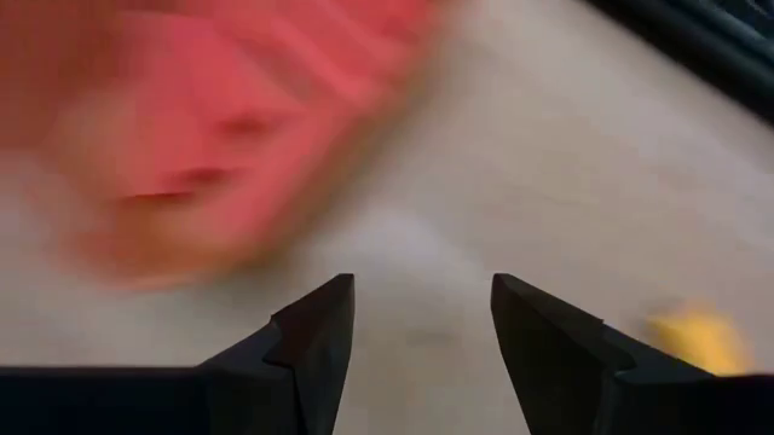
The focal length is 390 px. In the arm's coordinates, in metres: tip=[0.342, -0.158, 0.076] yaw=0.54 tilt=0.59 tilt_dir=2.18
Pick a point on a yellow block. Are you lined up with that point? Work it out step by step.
Yellow block: at (689, 338)
Spot straight below the gripper: (420, 296)
Error right in the image ≈ 0.127 m
Error up in the image ≈ -0.019 m
Image right, in the arm's axes = (cos(yaw), sin(yaw)) = (cos(0.54), sin(0.54)) = (0.858, 0.514)
Image up, in the arm's axes = (-sin(yaw), cos(yaw)) = (-0.514, 0.858)
Move = error right · image right + error up · image up = 0.127 · (0.858, 0.514) + (-0.019) · (-0.514, 0.858) = (0.119, 0.049) m
Goal = tip + move = (0.342, -0.158) + (0.119, 0.049) = (0.461, -0.109) m
Length of the move = √(0.119² + 0.049²) = 0.129 m
Lined up (within 0.02 m)? 0.129 ≥ 0.02, so no
